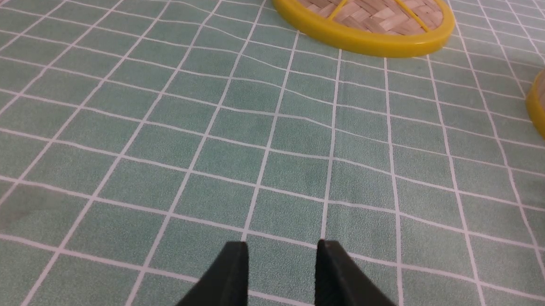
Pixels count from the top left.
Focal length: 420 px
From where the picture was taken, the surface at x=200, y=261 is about 25.4 centimetres away.
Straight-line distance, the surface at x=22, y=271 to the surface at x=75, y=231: 3.5 centimetres.
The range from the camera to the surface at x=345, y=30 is 45.8 centimetres.
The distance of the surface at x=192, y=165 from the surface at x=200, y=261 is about 8.2 centimetres.
